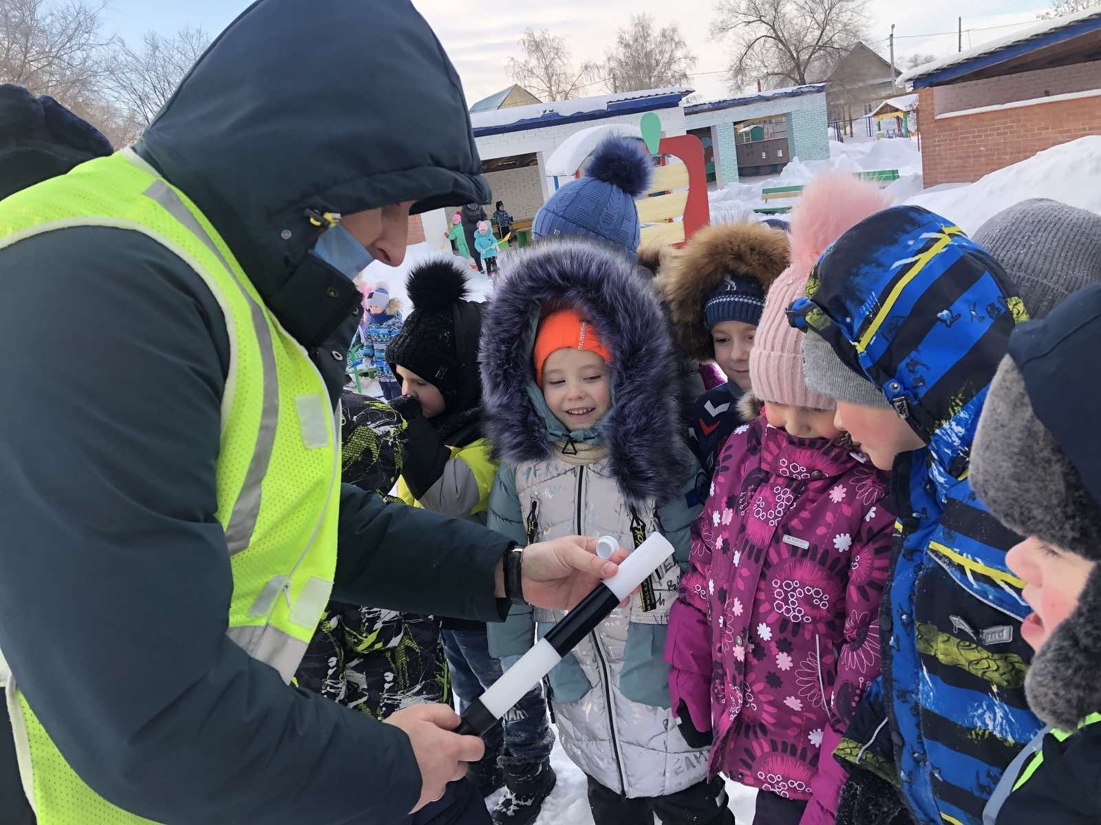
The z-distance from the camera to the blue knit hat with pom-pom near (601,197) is 1893 millimetres.
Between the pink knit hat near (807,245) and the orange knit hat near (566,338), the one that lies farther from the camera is the orange knit hat.
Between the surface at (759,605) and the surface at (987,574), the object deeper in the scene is the surface at (759,605).
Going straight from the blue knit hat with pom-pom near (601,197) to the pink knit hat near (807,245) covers 738 millimetres.
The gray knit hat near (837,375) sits 1096 millimetres from the camera.
